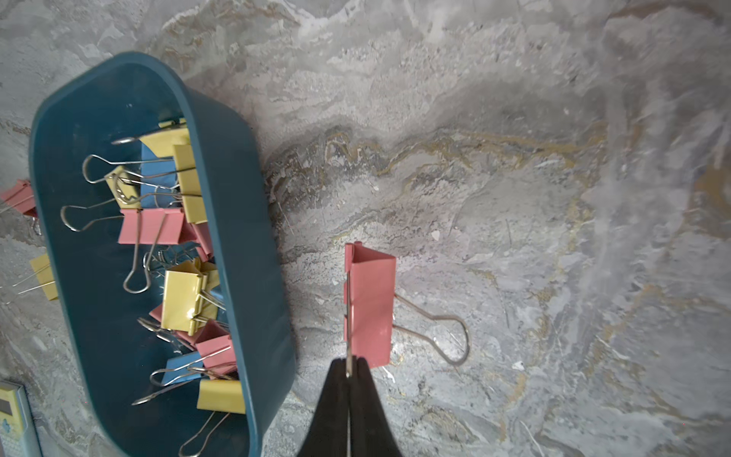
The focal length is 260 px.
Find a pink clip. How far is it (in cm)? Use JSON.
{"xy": [371, 265], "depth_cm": 12.4}
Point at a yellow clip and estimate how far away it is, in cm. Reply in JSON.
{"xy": [219, 394], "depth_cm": 20.2}
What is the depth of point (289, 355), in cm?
18.8
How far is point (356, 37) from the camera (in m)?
0.158
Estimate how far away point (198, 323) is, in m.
0.209
